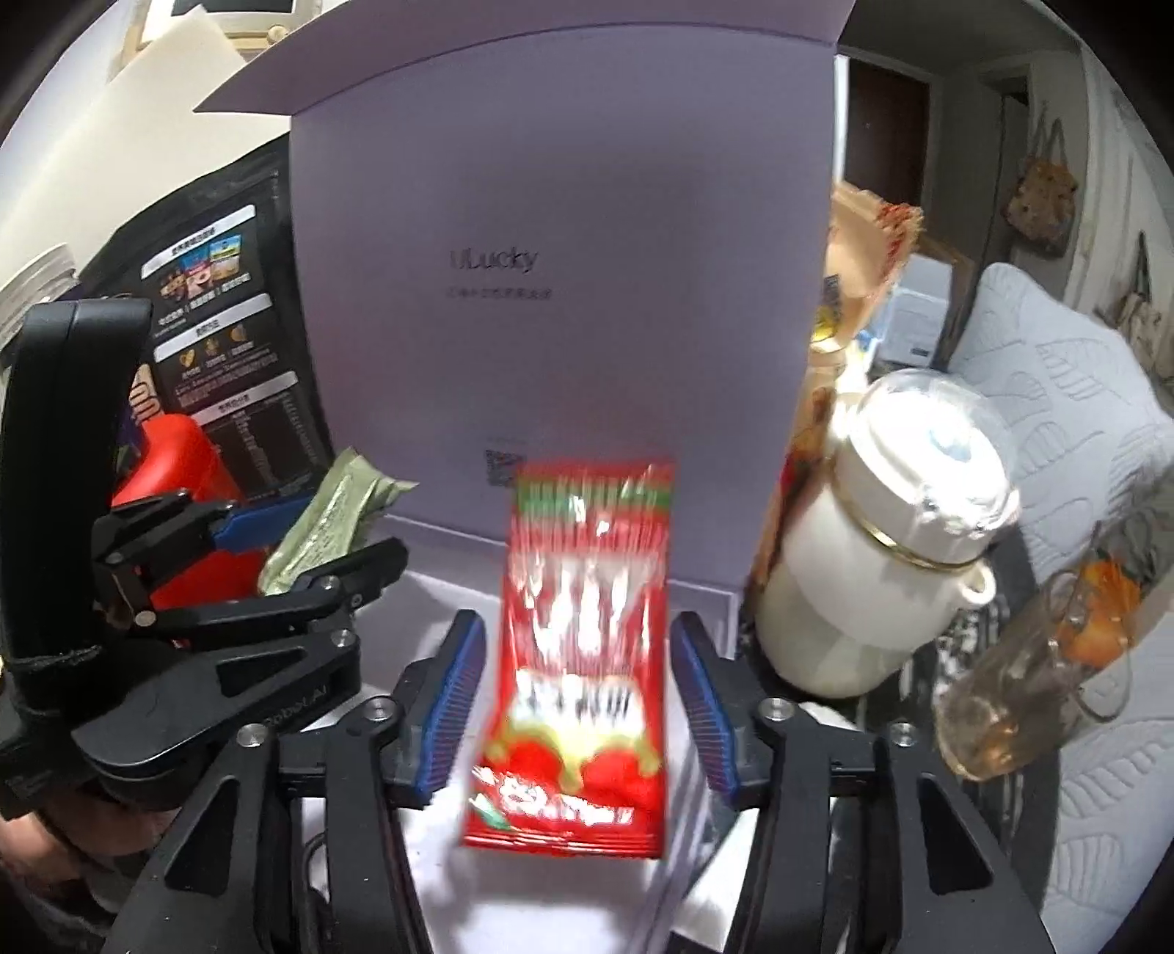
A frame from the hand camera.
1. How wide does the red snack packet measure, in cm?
about 4.1 centimeters
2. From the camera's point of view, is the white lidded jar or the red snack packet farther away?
the white lidded jar
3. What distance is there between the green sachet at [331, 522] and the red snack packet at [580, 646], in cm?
about 11.7 centimeters
